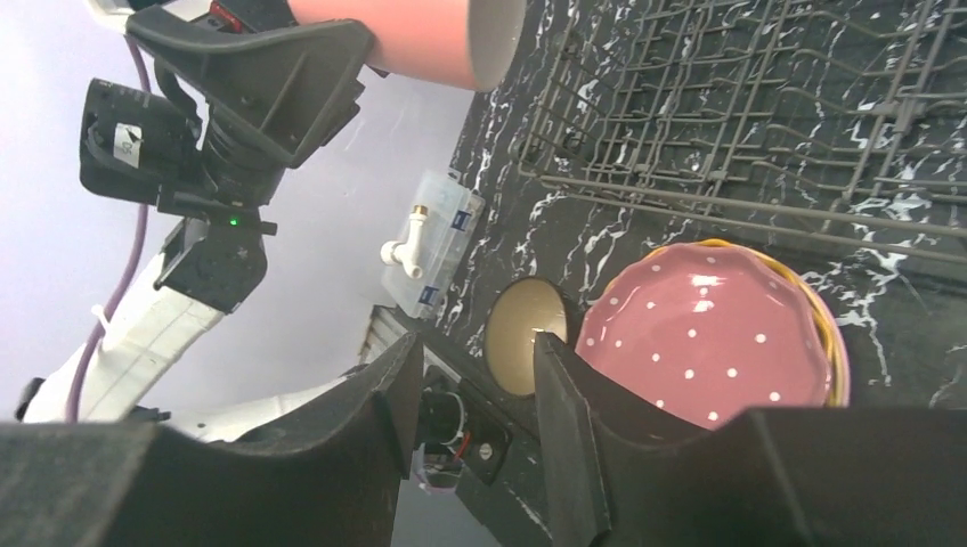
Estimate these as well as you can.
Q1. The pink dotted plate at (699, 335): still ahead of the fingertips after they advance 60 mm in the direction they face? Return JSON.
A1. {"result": true}

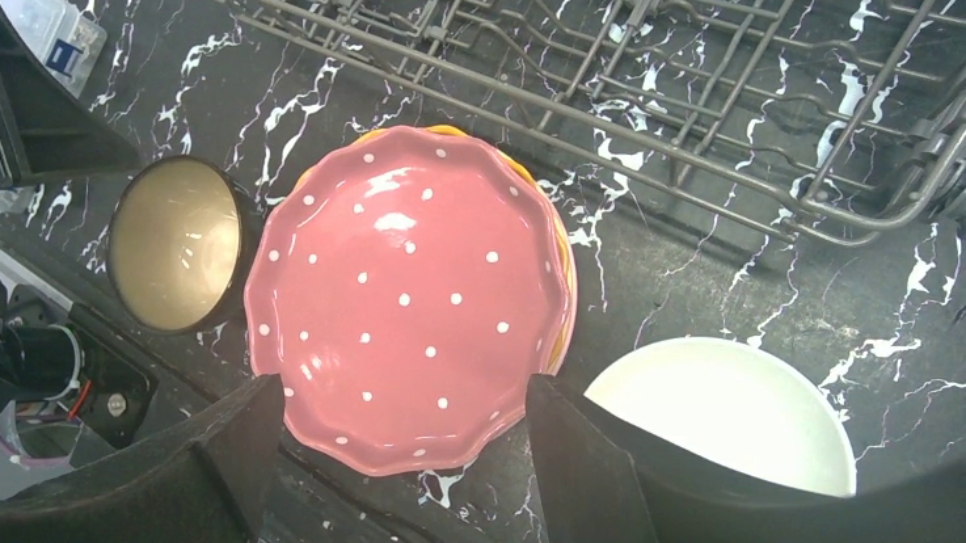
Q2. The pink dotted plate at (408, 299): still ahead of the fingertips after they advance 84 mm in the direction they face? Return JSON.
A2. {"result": true}

